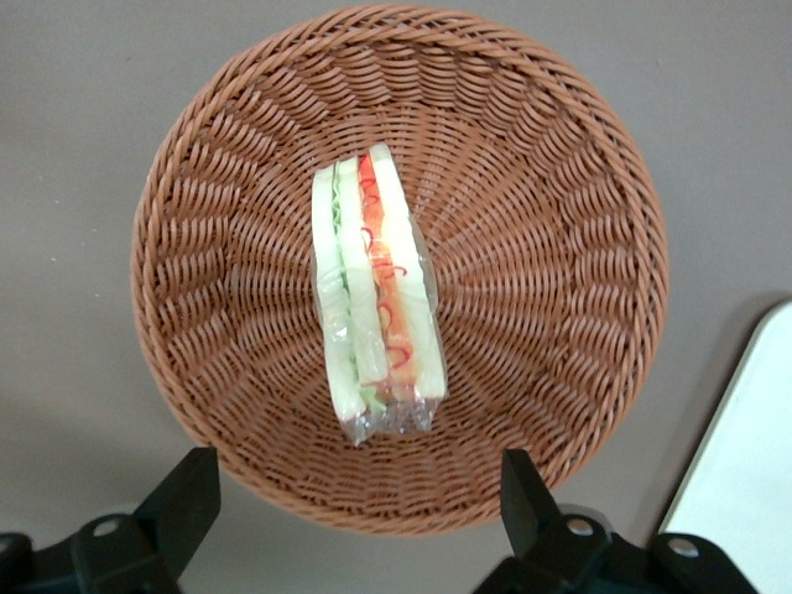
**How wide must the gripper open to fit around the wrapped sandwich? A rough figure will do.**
About 2 inches, judging by the image.

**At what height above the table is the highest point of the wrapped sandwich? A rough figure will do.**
It reaches 5 inches.

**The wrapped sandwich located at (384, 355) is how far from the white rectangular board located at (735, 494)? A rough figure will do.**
12 inches

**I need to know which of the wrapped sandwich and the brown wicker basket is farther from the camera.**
The brown wicker basket.

